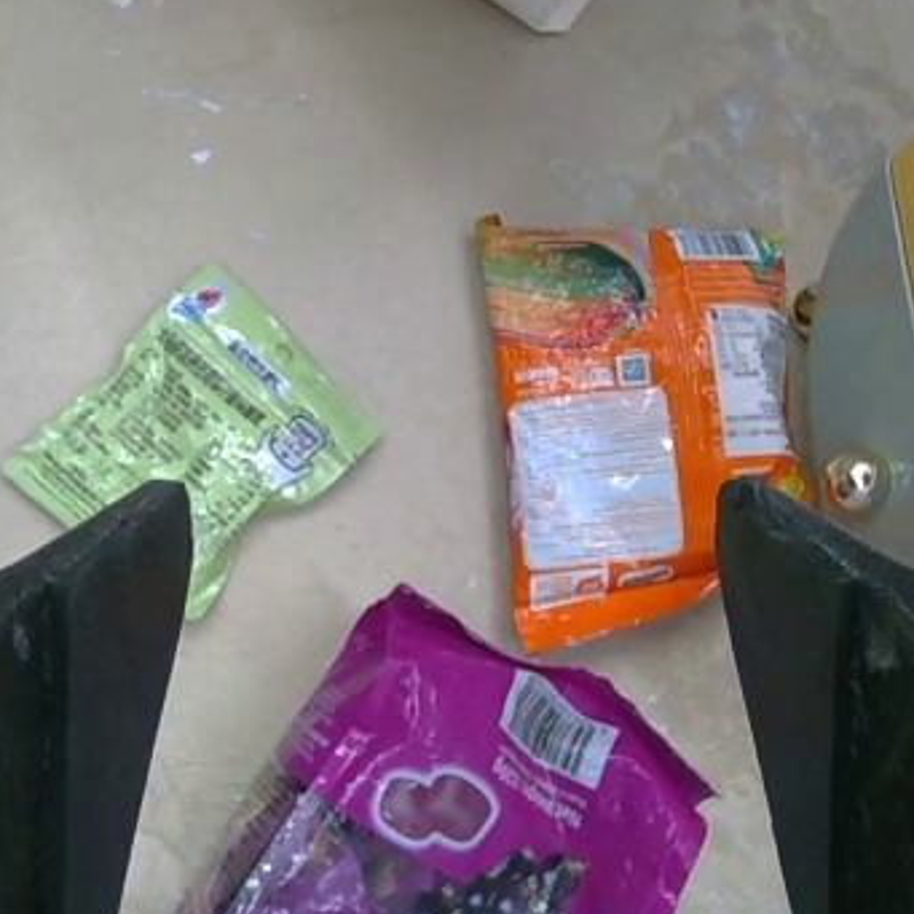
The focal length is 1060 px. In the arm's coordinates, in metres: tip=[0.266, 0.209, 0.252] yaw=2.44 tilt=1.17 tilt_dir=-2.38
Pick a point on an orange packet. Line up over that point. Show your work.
Orange packet: pixel (641, 339)
Going straight down, the gripper lands at: (296, 604)
Offset right in the image: about 0.122 m
Offset up in the image: about 0.098 m
Image right, in the arm's axes = (cos(yaw), sin(yaw)) = (cos(2.44), sin(2.44)) = (-0.764, 0.645)
Image up, in the arm's axes = (-sin(yaw), cos(yaw)) = (-0.645, -0.764)
Move = offset right * image right + offset up * image up = 0.122 * (-0.764, 0.645) + 0.098 * (-0.645, -0.764) = (-0.156, 0.004) m
Target = tip + move = (0.266, 0.209) + (-0.156, 0.004) = (0.110, 0.213) m
Length of the move = sqrt((-0.156)^2 + 0.004^2) = 0.156 m
Lined up before moving (within 0.02 m)? 0.156 >= 0.02, so no
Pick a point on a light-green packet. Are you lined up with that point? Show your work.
Light-green packet: pixel (218, 400)
Going straight down, the gripper lands at: (296, 604)
Offset right in the image: about -0.032 m
Offset up in the image: about 0.070 m
Image right, in the arm's axes = (cos(yaw), sin(yaw)) = (cos(2.44), sin(2.44)) = (-0.764, 0.645)
Image up, in the arm's axes = (-sin(yaw), cos(yaw)) = (-0.645, -0.764)
Move = offset right * image right + offset up * image up = -0.032 * (-0.764, 0.645) + 0.070 * (-0.645, -0.764) = (-0.021, -0.074) m
Target = tip + move = (0.266, 0.209) + (-0.021, -0.074) = (0.245, 0.135) m
Length of the move = sqrt((-0.021)^2 + (-0.074)^2) = 0.077 m
Lined up (within 0.02 m)? 0.077 >= 0.02, so no
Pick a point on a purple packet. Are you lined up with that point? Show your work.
Purple packet: pixel (470, 834)
Going straight down, the gripper lands at: (296, 604)
Offset right in the image: about 0.049 m
Offset up in the image: about -0.070 m
Image right, in the arm's axes = (cos(yaw), sin(yaw)) = (cos(2.44), sin(2.44)) = (-0.764, 0.645)
Image up, in the arm's axes = (-sin(yaw), cos(yaw)) = (-0.645, -0.764)
Move = offset right * image right + offset up * image up = 0.049 * (-0.764, 0.645) + (-0.070) * (-0.645, -0.764) = (0.008, 0.085) m
Target = tip + move = (0.266, 0.209) + (0.008, 0.085) = (0.274, 0.294) m
Length of the move = sqrt(0.008^2 + 0.085^2) = 0.085 m
Lined up (within 0.02 m)? 0.085 >= 0.02, so no
